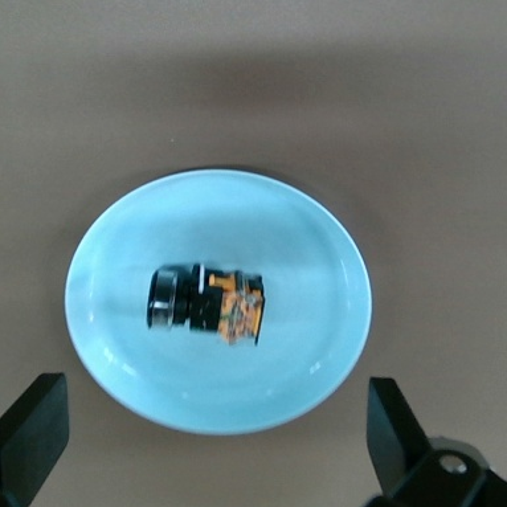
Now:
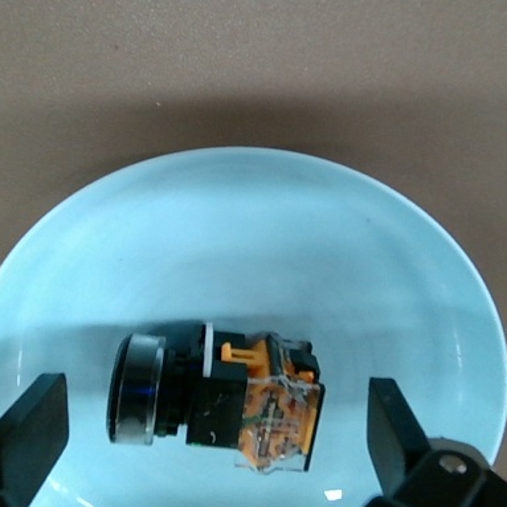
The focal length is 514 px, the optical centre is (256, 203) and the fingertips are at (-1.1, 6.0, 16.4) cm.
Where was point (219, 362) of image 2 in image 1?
[208, 286]
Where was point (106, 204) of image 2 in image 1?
[142, 198]
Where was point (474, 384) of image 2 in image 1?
[354, 299]
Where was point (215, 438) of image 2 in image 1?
[205, 326]
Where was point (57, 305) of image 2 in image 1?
[114, 253]
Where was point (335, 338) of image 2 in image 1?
[275, 272]
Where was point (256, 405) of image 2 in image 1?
[227, 308]
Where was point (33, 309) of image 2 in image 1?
[100, 255]
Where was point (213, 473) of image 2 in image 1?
[205, 347]
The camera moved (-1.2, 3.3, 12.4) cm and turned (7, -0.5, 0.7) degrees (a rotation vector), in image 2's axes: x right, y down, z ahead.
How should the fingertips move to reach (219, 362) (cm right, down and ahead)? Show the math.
Match in image 1: (208, 286)
Lens distortion: small, but the shift is too small to rely on once the turn is undone
Depth by eye ≈ 16.3 cm
Right of the camera = (x − centre x) × depth ÷ focal length = (219 − 256) × 16.3 ÷ 514 = -1.2 cm
Down from the camera = (y − centre y) × depth ÷ focal length = (362 − 203) × 16.3 ÷ 514 = 5.0 cm
Offset = (right, down, depth) − fingertips = (-1.2, 5.0, 16.3) − (-1.1, 6.0, 16.4) = (-0.1, -1.0, -0.1) cm
Between the fingers? yes
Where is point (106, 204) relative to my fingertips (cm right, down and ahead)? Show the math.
Match in image 1: (142, 198)
Lens distortion: small
With the camera's turn undone = (142, 198) rotated by (-7, 0.5, -0.7) degrees = (146, 262)
Parallax in y = 262 − 204 = 58 px
Pixels from centre = 262 − 203 = 59 px
Depth = (focal length × move down − pixels from centre × move ahead) ÷ parallax = (514 × 3.3 − 59 × 12.4) ÷ 58 = (1696.2 − 731.6) ÷ 58 = 964.6 ÷ 58 = 16.6 cm
Right of the camera = (x − centre x) × depth ÷ focal length = (106 − 256) × 16.6 ÷ 514 = -4.8 cm
Down from the camera = (y − centre y) × depth ÷ focal length = (204 − 203) × 16.6 ÷ 514 = 0.0 cm
Offset = (right, down, depth) − fingertips = (-4.8, 0.0, 16.6) − (-1.1, 6.0, 16.4) = (-3.7, -6.0, 0.2) cm
Between the fingers? no
